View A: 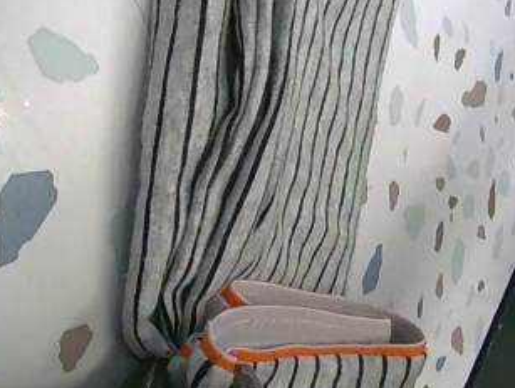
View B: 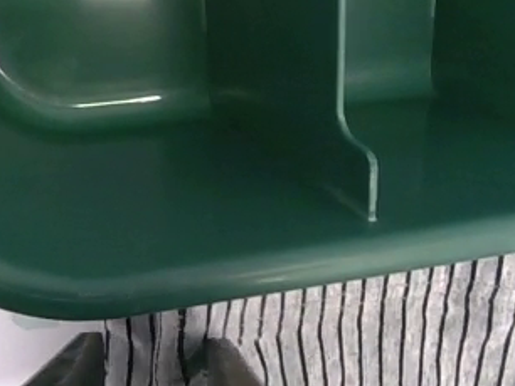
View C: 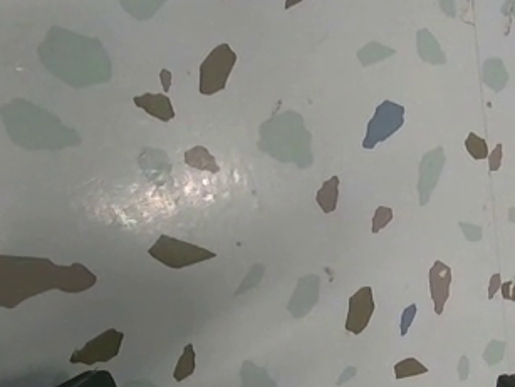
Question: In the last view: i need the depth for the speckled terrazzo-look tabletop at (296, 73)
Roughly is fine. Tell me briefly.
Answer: 19 centimetres, roughly.

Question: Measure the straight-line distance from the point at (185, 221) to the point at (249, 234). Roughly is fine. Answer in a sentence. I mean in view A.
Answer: I get 2 centimetres.

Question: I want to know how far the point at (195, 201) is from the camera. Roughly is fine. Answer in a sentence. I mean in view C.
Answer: Its depth is about 17 centimetres.

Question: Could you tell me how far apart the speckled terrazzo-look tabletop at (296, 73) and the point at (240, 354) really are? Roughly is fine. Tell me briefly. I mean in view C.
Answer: Looks like 8 centimetres.

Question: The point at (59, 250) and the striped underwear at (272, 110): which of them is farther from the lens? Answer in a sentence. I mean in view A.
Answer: That would be the striped underwear at (272, 110).

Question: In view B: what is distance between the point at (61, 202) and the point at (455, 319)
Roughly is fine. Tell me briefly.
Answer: Straight line: 13 centimetres.

